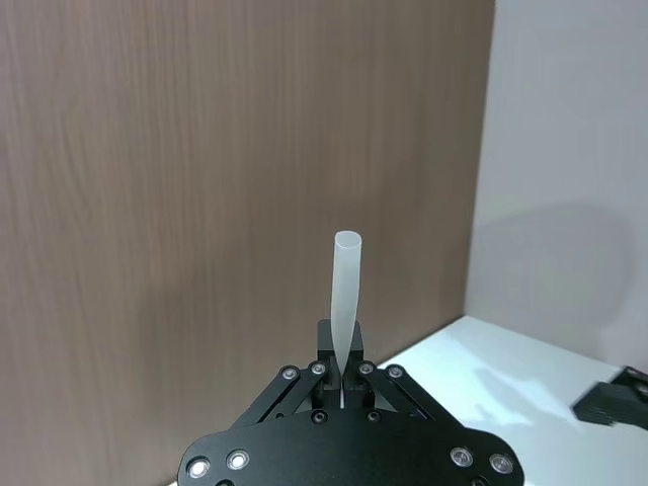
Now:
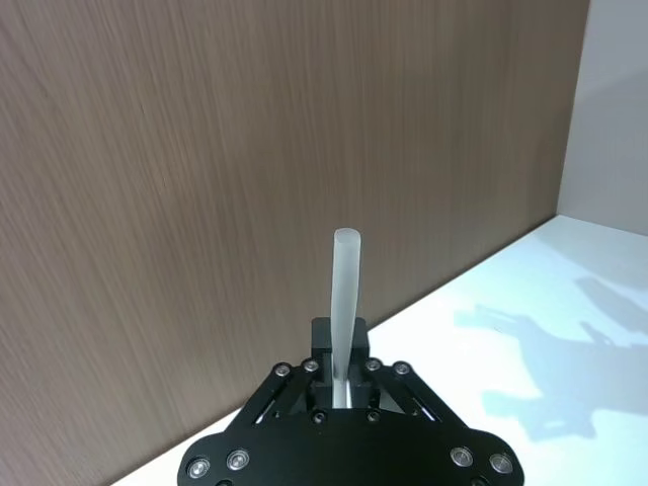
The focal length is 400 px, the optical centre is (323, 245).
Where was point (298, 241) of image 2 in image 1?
[252, 324]
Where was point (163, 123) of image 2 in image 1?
[165, 228]
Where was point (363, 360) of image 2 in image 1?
on the gripper
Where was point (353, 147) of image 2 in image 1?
[302, 253]
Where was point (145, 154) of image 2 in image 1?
[148, 250]
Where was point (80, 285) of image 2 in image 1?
[77, 348]
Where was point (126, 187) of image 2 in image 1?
[129, 273]
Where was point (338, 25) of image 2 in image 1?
[298, 168]
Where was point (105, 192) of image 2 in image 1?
[113, 276]
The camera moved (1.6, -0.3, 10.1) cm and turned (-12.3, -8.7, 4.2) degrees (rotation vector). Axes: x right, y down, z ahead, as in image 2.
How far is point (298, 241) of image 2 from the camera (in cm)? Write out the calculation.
Same point in image 1: (252, 324)
Lens distortion: small
Without the rotation = (252, 324) rotated by (12.3, 8.7, -4.2) degrees = (317, 239)
Shift in x = 317 - 298 = 19 px
Pixels from centre = 317 - 323 = -6 px
Depth = (focal length * move right - pixels from centre * move ahead) / shift = (400 * 1.6 - (-6) * 10.1) / 19 = (640 - (-60.6)) / 19 = 700.6 / 19 = 36.9 cm
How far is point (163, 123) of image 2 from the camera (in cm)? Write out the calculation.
Same point in image 1: (165, 228)
Lens distortion: small
Without the rotation = (165, 228) rotated by (12.3, 8.7, -4.2) degrees = (224, 152)
Shift in x = 224 - 163 = 61 px
Pixels from centre = 224 - 323 = -99 px
Depth = (focal length * move right - pixels from centre * move ahead) / shift = (400 * 1.6 - (-99) * 10.1) / 61 = (640 - (-999.9)) / 61 = 1639.9 / 61 = 26.9 cm
